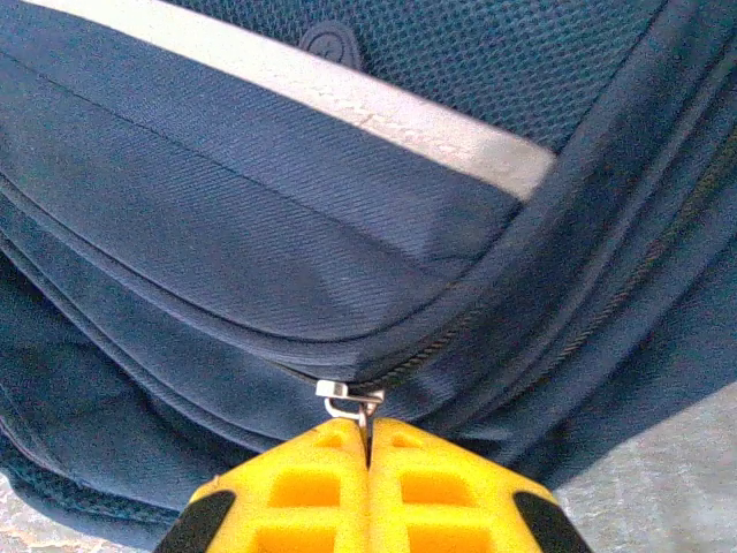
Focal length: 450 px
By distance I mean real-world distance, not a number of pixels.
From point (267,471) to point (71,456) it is 133 millimeters.
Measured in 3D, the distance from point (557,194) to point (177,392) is 122 millimeters.
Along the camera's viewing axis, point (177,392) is 140 millimeters out.
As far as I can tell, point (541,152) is 84 millimeters from the camera.
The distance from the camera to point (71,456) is 159 millimeters.
